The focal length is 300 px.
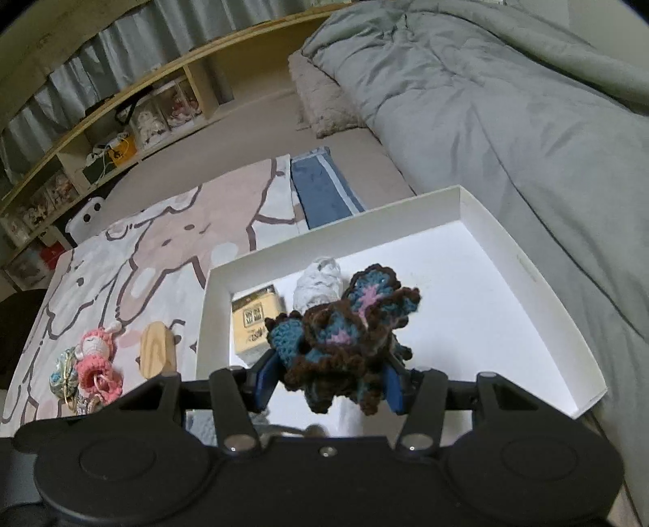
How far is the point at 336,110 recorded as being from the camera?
2.177 feet

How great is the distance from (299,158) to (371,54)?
0.304 metres

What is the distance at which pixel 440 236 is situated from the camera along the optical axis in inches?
13.63

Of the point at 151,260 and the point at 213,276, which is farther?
the point at 151,260

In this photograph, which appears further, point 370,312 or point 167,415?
point 370,312

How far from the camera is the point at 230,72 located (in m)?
1.041

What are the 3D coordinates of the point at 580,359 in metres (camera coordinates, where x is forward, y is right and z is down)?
(0.174, 0.198, 0.062)

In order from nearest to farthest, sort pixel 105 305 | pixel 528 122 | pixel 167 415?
pixel 167 415 → pixel 528 122 → pixel 105 305

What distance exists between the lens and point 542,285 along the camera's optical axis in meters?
0.217

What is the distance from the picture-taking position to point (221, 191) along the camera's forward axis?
1.844ft

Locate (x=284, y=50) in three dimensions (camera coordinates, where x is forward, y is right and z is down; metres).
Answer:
(1.013, -0.204, -0.994)

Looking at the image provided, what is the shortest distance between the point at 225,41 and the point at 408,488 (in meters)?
1.181

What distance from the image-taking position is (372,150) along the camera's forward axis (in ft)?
1.920

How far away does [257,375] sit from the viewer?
102mm

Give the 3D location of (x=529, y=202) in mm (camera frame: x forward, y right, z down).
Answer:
(260, 206, -83)

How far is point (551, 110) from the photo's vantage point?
0.249 metres

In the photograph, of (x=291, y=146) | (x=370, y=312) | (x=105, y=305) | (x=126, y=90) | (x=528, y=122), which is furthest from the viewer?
(x=126, y=90)

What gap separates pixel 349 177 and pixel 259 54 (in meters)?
0.982

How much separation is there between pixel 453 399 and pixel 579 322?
204mm

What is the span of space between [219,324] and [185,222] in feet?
1.028

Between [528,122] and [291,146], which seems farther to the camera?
[291,146]

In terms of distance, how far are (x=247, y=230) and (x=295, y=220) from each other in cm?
8.5

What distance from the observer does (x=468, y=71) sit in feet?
1.320
